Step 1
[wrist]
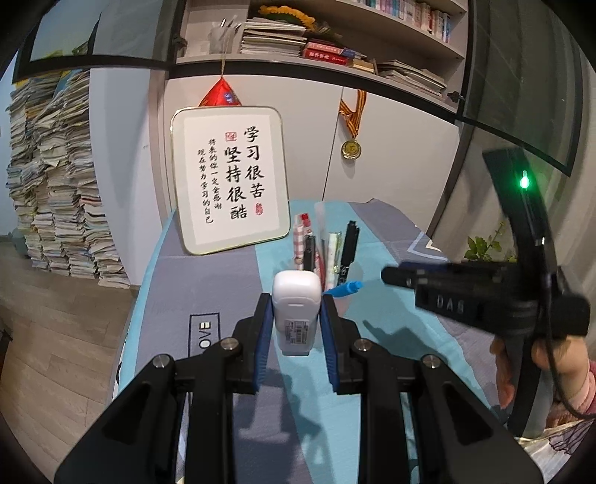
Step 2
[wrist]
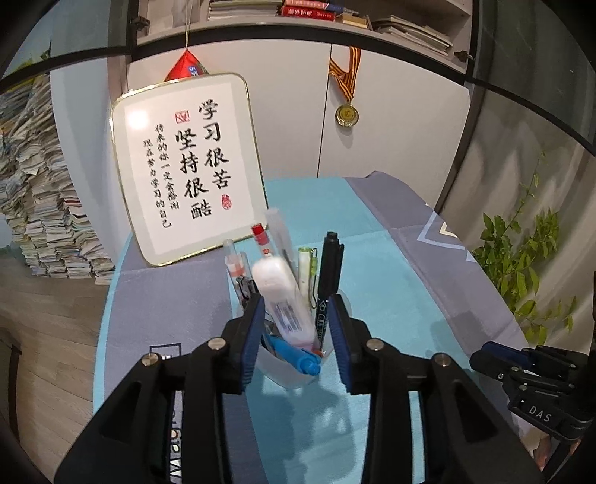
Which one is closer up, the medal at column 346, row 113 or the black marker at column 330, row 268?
the black marker
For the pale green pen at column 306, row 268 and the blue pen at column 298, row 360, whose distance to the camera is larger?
the pale green pen
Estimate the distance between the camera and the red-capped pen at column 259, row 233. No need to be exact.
0.15 m
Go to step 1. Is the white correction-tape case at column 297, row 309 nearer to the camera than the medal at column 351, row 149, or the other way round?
the white correction-tape case
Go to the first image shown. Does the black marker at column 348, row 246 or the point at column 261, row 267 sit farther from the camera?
the point at column 261, row 267
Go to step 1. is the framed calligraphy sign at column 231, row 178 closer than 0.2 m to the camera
no
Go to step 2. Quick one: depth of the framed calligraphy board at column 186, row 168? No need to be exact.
0.26 m
